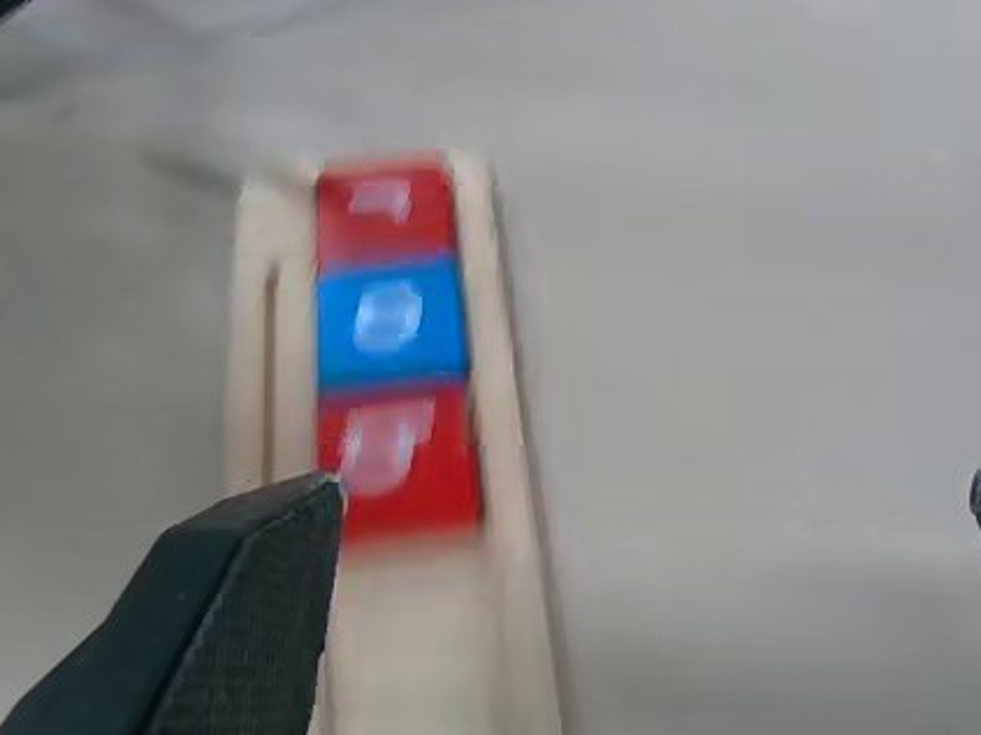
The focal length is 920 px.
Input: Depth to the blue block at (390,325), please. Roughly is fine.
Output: Roughly 20 cm
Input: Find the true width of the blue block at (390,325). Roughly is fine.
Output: Roughly 3 cm
